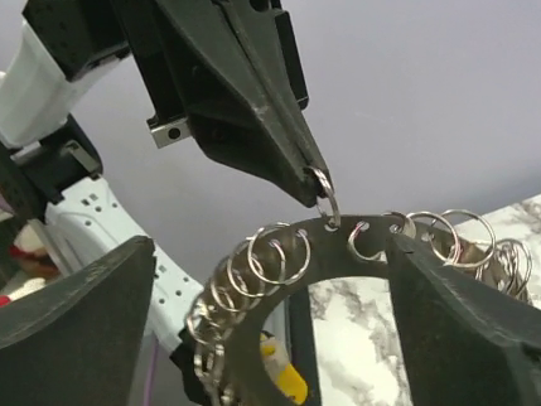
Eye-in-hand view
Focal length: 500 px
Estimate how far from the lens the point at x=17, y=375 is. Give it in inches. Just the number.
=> 3.1
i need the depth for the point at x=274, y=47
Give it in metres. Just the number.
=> 0.190
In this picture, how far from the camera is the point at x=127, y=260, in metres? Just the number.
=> 0.128
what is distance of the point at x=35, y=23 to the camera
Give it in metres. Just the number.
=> 0.336
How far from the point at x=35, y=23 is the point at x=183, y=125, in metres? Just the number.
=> 0.176
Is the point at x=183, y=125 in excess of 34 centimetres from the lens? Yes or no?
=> no
